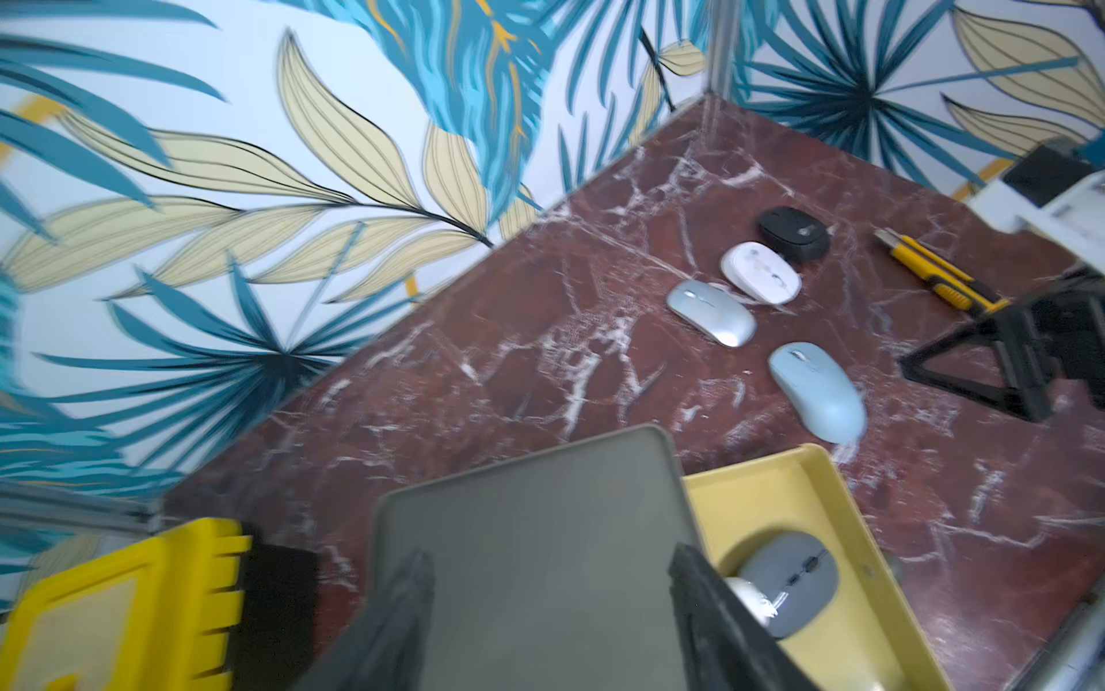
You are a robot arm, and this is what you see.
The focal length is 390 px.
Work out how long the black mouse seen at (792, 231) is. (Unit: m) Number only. 0.10
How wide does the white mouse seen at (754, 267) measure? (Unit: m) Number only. 0.06
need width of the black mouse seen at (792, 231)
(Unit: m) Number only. 0.07
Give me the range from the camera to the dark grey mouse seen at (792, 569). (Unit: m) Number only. 0.34
